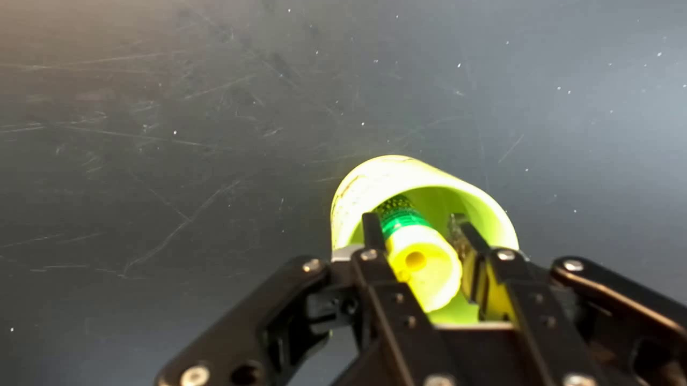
[request] Depth estimate for pixel (81, 161), please. Tell me briefly.
[reply] Pixel (81, 161) sits 25.0 cm from the camera.
[request] Is pixel (249, 239) farther from the camera than the yellow cap?
[reply] yes
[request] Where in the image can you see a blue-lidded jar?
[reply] This image doesn't seem to have a blue-lidded jar in it.
[request] Estimate how far from the lens pixel (392, 278) is. Tell me briefly.
[reply] Measured from the camera, pixel (392, 278) is 11.2 cm away.
